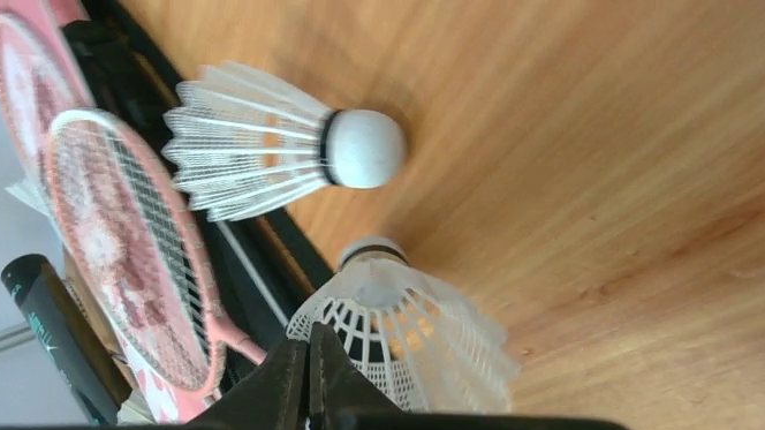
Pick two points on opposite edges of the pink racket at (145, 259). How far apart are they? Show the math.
Physical size: about 20.4 cm
Edge pixels: (65, 111), (215, 389)
Apparent size = sqrt((215 - 65)^2 + (389 - 111)^2) = 316 px
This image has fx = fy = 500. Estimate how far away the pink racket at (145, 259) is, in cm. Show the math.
Depth = focal length * physical size / apparent size = 500 * 20.4 / 316 = 32.3 cm
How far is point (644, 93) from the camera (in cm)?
11.3
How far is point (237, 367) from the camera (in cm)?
31.1
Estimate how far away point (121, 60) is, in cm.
28.3
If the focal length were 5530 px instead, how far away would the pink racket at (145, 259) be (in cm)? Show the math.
Depth = focal length * physical size / apparent size = 5530 * 20.4 / 316 = 357.0 cm
